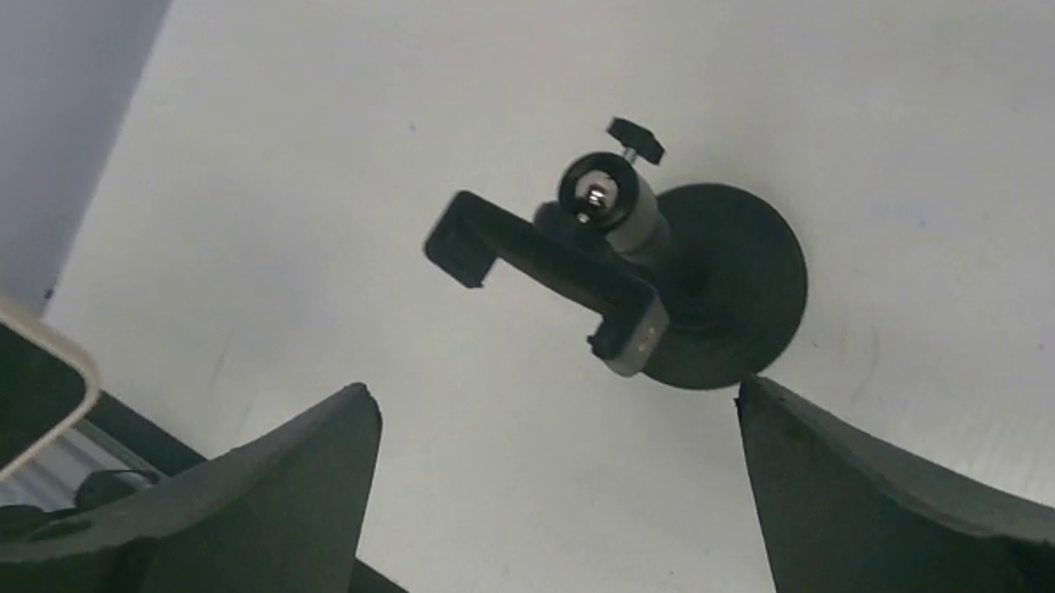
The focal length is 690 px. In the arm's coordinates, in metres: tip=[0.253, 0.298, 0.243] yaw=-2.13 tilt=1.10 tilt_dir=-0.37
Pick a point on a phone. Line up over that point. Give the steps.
Phone: pixel (48, 376)
Going straight down, the gripper lands at: (721, 419)
Gap right in the picture: about -0.172 m
Gap up in the picture: about 0.009 m
Picture right, in the arm's axes = (cos(yaw), sin(yaw)) = (cos(-2.13), sin(-2.13)) = (-0.531, -0.848)
Picture up, in the arm's axes = (-sin(yaw), cos(yaw)) = (0.848, -0.531)
Move = gap right * picture right + gap up * picture up = -0.172 * (-0.531, -0.848) + 0.009 * (0.848, -0.531) = (0.099, 0.141) m
Goal = tip + move = (0.253, 0.298) + (0.099, 0.141) = (0.352, 0.439) m
Length of the move = sqrt(0.099^2 + 0.141^2) = 0.172 m
Lined up before the move (within 0.02 m)? 0.172 >= 0.02, so no
